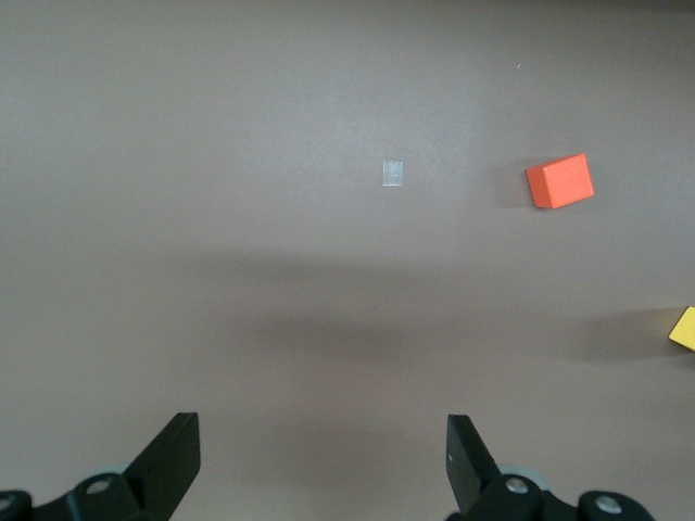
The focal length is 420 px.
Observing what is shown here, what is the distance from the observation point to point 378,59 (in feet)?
1.612

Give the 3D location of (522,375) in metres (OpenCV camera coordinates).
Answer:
(0.231, 0.147, 0.562)

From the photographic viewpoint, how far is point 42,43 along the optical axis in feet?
1.589

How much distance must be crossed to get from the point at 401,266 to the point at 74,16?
480mm

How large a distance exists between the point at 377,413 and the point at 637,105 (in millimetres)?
505

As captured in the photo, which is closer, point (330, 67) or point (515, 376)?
point (330, 67)

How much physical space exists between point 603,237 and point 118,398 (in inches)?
26.35

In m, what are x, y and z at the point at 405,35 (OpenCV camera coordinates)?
(0.064, -0.268, 0.487)

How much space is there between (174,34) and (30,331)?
0.419m

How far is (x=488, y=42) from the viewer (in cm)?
49.0

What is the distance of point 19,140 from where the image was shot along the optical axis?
0.503 m

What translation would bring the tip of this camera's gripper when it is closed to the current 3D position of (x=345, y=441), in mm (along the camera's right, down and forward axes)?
(3, 180, 412)

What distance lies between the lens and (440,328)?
1.803 feet

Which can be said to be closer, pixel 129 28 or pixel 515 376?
pixel 129 28

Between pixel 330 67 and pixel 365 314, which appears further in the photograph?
pixel 365 314

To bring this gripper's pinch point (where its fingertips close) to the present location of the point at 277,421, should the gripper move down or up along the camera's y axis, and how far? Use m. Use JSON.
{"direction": "down", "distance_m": 0.151}

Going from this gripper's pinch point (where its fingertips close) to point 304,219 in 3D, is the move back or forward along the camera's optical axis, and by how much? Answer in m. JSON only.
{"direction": "forward", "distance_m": 0.359}

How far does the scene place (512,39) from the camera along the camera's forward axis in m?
0.490

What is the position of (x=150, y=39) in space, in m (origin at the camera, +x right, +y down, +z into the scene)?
(-0.233, -0.262, 0.485)

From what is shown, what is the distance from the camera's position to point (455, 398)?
567 millimetres

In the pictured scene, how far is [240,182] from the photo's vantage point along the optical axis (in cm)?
51.5

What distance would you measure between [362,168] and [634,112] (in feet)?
1.104

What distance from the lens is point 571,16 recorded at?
486 millimetres

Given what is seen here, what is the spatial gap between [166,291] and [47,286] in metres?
0.153

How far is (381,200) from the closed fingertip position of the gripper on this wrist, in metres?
0.386
